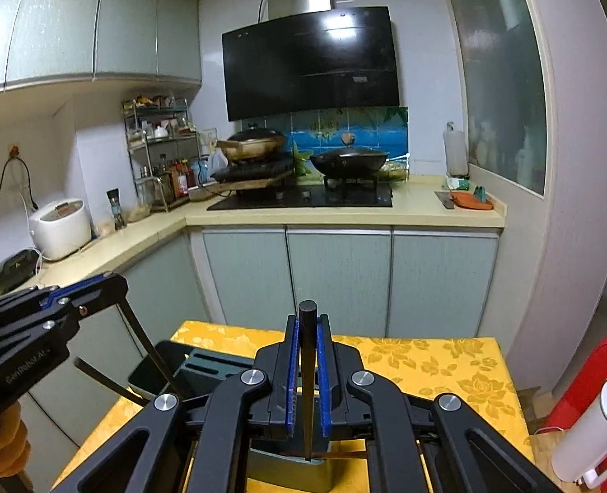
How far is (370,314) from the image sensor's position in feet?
3.343

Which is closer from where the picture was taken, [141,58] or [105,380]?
[105,380]

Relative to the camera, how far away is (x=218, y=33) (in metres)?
1.218

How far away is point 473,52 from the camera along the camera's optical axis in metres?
0.788

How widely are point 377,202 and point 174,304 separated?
34.73 inches

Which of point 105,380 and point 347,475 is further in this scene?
point 347,475

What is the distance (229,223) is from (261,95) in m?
0.683

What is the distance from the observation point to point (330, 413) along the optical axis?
6.4 cm

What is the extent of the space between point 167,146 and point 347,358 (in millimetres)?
1536

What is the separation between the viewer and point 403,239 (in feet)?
2.844

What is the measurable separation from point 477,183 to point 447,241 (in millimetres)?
413

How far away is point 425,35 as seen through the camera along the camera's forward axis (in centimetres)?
98.2

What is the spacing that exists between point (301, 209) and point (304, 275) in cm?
24.3

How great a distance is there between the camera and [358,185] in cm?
121.1

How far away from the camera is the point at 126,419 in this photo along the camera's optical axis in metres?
0.325

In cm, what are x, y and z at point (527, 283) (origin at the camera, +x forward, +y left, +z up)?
(56.6, -60.5, -9.4)

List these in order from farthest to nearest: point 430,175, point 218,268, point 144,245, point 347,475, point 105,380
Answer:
point 430,175
point 218,268
point 144,245
point 347,475
point 105,380

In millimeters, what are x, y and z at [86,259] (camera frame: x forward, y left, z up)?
(744, 751, -37)

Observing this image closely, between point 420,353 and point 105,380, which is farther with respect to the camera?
point 420,353

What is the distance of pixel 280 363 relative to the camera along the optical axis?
8.6cm

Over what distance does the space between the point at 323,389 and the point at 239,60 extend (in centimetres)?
149.8

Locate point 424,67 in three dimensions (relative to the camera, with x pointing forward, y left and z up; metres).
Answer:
(1.057, -0.581, 0.883)

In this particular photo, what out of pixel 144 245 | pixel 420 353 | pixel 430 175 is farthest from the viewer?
pixel 430 175
